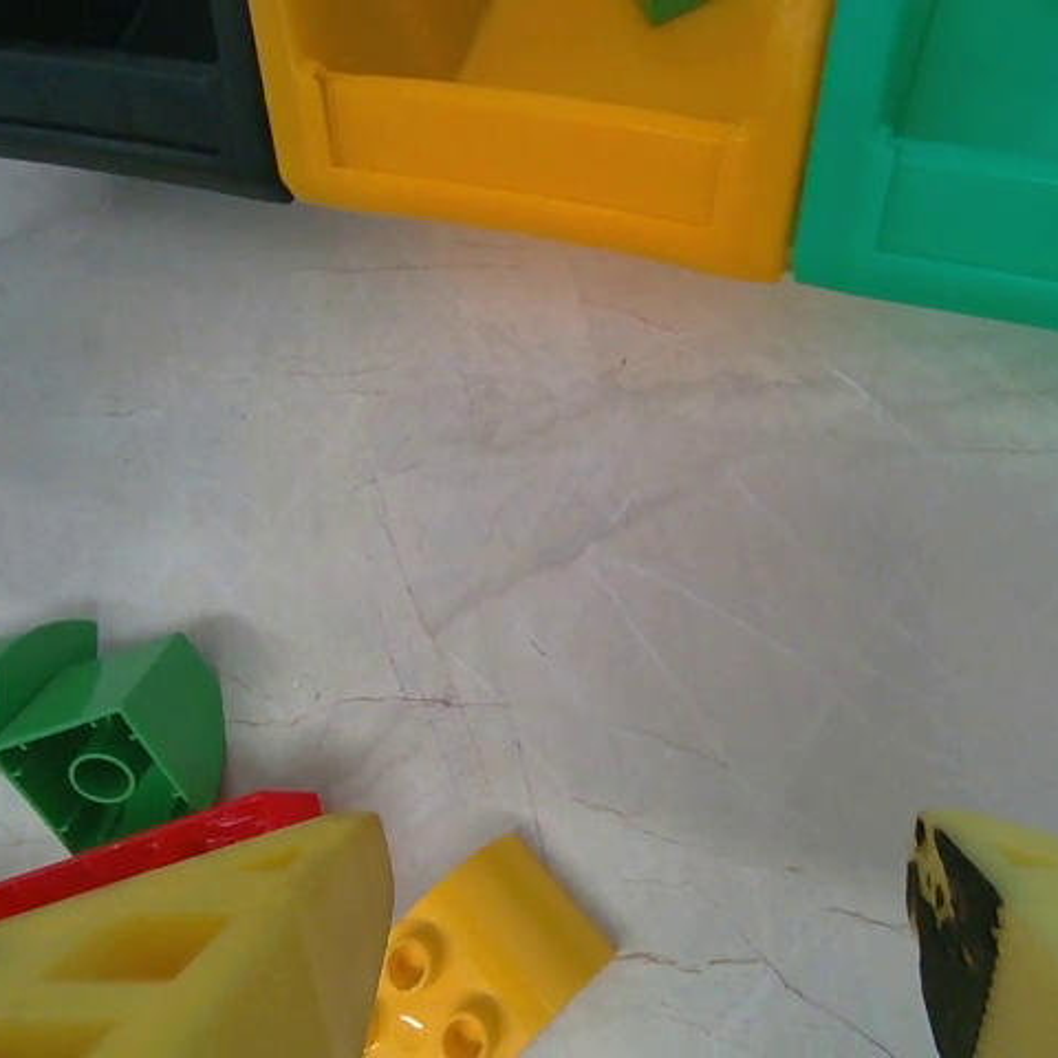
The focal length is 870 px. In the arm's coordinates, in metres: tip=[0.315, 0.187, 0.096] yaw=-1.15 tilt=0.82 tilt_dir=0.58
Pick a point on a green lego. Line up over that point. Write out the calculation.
Green lego: pixel (117, 750)
Where the gripper would land: (717, 853)
Error right in the image ~ -0.122 m
Error up in the image ~ 0.021 m
Image right, in the arm's axes = (cos(yaw), sin(yaw)) = (cos(-1.15), sin(-1.15)) = (0.408, -0.913)
Image up, in the arm's axes = (-sin(yaw), cos(yaw)) = (0.913, 0.408)
Move = error right * image right + error up * image up = -0.122 * (0.408, -0.913) + 0.021 * (0.913, 0.408) = (-0.031, 0.120) m
Goal = tip + move = (0.315, 0.187) + (-0.031, 0.120) = (0.284, 0.307) m
Length of the move = sqrt((-0.031)**2 + 0.120**2) = 0.124 m
Lined up to begin with (within 0.02 m)? 0.124 >= 0.02, so no
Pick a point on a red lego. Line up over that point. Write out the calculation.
Red lego: pixel (270, 810)
Where the gripper would land: (717, 853)
Error right in the image ~ -0.085 m
Error up in the image ~ 0.008 m
Image right, in the arm's axes = (cos(yaw), sin(yaw)) = (cos(-1.15), sin(-1.15)) = (0.408, -0.913)
Image up, in the arm's axes = (-sin(yaw), cos(yaw)) = (0.913, 0.408)
Move = error right * image right + error up * image up = -0.085 * (0.408, -0.913) + 0.008 * (0.913, 0.408) = (-0.027, 0.081) m
Goal = tip + move = (0.315, 0.187) + (-0.027, 0.081) = (0.288, 0.268) m
Length of the move = sqrt((-0.027)**2 + 0.081**2) = 0.085 m
Lined up to begin with (within 0.02 m)? 0.085 >= 0.02, so no
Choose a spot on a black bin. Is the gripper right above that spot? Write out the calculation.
Black bin: pixel (117, 87)
Where the gripper would land: (717, 853)
Error right in the image ~ -0.134 m
Error up in the image ~ 0.176 m
Image right, in the arm's axes = (cos(yaw), sin(yaw)) = (cos(-1.15), sin(-1.15)) = (0.408, -0.913)
Image up, in the arm's axes = (-sin(yaw), cos(yaw)) = (0.913, 0.408)
Move = error right * image right + error up * image up = -0.134 * (0.408, -0.913) + 0.176 * (0.913, 0.408) = (0.106, 0.194) m
Goal = tip + move = (0.315, 0.187) + (0.106, 0.194) = (0.421, 0.381) m
Length of the move = sqrt(0.106**2 + 0.194**2) = 0.221 m
Lined up (within 0.02 m)? 0.221 >= 0.02, so no
